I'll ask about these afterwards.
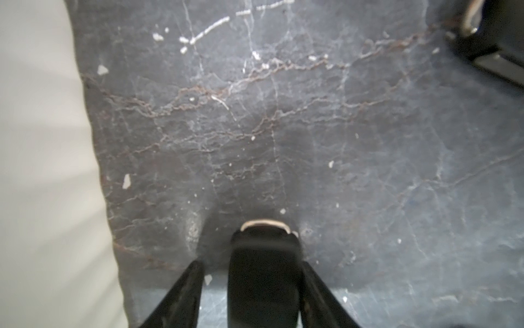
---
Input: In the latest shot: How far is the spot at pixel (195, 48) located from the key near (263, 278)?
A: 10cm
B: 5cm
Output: A
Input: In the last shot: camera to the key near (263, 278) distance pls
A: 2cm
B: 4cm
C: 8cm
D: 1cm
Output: C
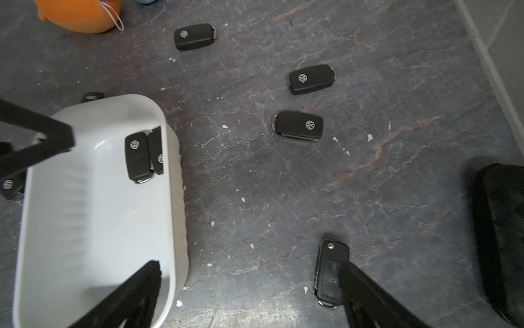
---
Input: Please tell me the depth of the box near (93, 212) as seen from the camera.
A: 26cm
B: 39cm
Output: A
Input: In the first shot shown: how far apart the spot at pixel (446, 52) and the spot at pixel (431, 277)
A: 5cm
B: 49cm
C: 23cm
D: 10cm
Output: D
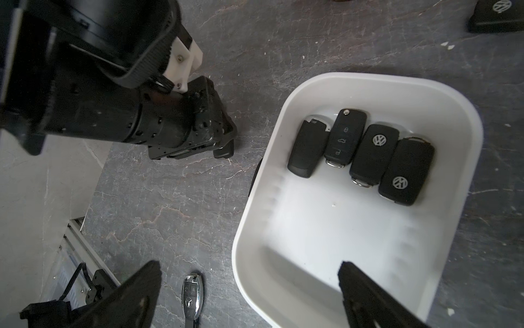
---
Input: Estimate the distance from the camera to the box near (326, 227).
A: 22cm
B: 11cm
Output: A
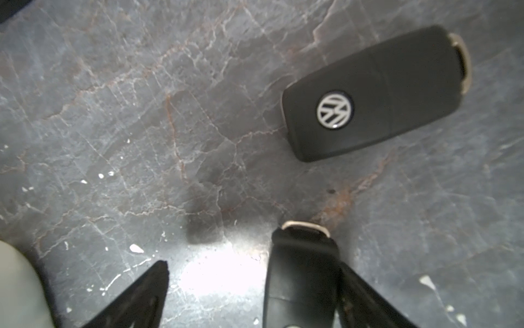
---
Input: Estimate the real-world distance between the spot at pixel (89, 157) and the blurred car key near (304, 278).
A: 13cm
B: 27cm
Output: A
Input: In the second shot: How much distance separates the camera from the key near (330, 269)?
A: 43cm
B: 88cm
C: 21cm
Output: C
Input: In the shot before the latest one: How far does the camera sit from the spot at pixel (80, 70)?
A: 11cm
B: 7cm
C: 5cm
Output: A
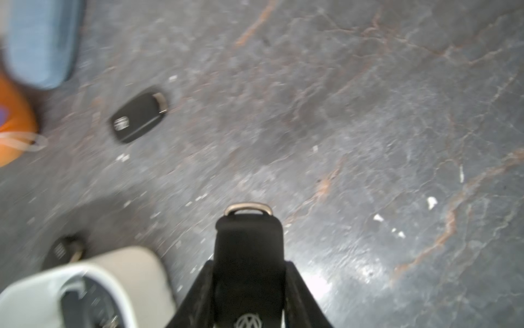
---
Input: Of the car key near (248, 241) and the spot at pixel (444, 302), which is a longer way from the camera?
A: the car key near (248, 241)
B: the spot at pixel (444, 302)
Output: B
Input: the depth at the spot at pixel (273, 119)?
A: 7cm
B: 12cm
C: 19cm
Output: C
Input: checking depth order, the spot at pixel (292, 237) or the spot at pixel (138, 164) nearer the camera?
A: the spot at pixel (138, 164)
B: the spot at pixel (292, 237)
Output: B
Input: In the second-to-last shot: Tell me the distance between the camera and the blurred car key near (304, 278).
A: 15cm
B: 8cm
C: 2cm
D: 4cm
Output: B
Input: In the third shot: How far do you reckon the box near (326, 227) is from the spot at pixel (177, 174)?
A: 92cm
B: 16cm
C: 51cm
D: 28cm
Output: D
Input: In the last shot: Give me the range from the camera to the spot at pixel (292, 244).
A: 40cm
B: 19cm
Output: B
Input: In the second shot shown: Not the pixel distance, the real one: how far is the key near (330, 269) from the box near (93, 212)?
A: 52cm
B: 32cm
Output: B
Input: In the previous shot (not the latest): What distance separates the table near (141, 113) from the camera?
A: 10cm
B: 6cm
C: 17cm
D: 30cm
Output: A
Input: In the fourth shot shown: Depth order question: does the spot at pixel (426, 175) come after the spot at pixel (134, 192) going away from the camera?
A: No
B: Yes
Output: A
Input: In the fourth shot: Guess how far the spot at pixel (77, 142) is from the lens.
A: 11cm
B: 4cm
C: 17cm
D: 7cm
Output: A
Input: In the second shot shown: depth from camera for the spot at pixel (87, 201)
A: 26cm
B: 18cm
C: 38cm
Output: A
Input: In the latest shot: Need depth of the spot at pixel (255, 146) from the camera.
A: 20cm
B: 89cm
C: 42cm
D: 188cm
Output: A
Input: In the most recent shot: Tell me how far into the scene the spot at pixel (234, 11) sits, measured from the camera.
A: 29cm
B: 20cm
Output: B
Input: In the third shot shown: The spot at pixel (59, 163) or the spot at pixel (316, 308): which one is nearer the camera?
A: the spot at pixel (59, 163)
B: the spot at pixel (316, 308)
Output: B
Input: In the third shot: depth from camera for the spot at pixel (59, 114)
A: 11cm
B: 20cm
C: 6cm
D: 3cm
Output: A
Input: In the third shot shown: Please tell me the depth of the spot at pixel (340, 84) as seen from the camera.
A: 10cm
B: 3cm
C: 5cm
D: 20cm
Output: D
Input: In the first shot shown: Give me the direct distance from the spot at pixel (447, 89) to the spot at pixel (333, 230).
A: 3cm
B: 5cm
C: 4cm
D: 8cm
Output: D
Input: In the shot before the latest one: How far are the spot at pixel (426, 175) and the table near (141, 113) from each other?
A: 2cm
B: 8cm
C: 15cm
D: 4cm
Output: C
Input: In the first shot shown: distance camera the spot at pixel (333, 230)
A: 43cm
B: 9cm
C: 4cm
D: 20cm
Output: B
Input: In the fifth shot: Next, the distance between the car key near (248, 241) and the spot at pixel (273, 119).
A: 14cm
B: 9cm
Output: A
